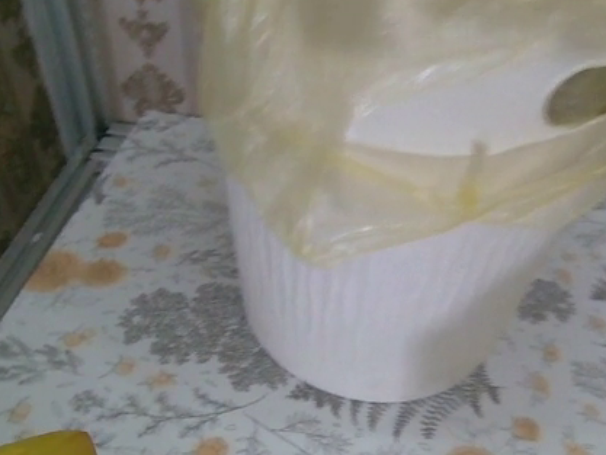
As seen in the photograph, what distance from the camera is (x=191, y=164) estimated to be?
1.972 feet

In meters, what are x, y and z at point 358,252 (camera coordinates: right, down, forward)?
(0.025, 0.011, 0.247)

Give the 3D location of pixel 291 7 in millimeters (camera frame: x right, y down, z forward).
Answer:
(-4, -78, 206)

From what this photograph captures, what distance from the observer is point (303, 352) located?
0.39 m

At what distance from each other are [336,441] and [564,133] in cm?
25.5

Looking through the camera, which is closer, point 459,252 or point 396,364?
point 459,252

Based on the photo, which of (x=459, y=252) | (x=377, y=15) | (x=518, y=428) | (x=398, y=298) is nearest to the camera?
(x=377, y=15)

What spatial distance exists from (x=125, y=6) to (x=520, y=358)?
0.51 meters

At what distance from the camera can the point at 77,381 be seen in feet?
1.34

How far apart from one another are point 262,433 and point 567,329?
26.9cm

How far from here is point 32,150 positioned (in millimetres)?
602

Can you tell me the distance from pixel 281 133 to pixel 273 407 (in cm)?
23.2

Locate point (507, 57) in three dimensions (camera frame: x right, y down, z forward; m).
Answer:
(0.073, -0.061, 0.196)

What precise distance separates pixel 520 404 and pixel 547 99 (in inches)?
10.71

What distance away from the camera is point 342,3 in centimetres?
19.3

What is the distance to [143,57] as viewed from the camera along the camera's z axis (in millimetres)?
630

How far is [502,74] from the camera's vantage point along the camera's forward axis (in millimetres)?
202

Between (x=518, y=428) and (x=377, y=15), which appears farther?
(x=518, y=428)

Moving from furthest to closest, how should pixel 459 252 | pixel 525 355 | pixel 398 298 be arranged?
pixel 525 355 > pixel 398 298 > pixel 459 252

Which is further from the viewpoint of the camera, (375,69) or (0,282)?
(0,282)

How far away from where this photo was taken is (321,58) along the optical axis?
208 mm

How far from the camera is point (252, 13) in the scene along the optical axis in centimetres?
22.0

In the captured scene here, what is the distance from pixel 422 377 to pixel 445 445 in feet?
0.17
